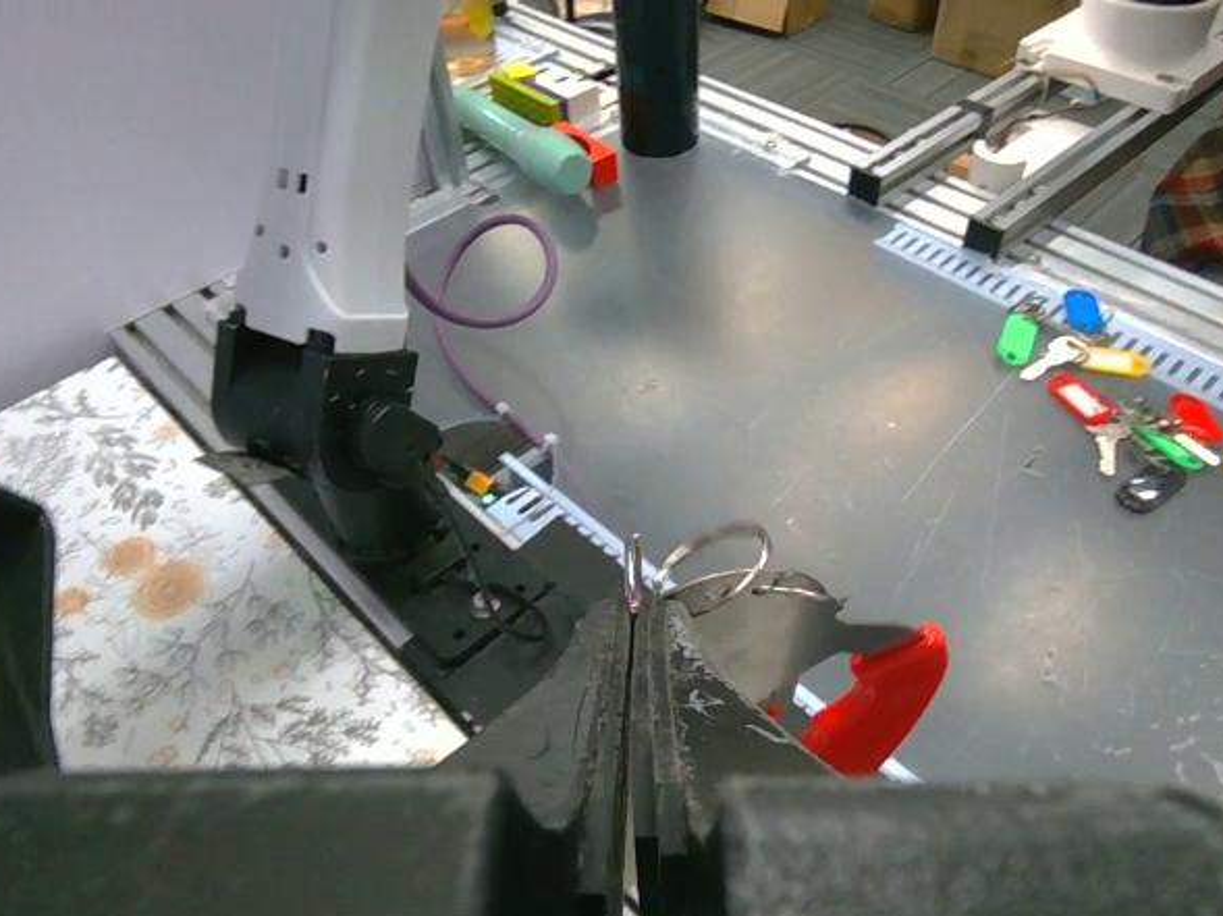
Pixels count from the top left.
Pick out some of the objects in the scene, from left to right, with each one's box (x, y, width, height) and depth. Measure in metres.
red block: [552, 120, 67, 69], 0.737 m
black cylinder: [615, 0, 85, 158], 0.707 m
green key tag: [995, 312, 45, 56], 0.594 m
silver key: [1020, 336, 66, 46], 0.595 m
yellow key tag: [1080, 345, 70, 33], 0.588 m
black key fob: [1115, 465, 73, 48], 0.511 m

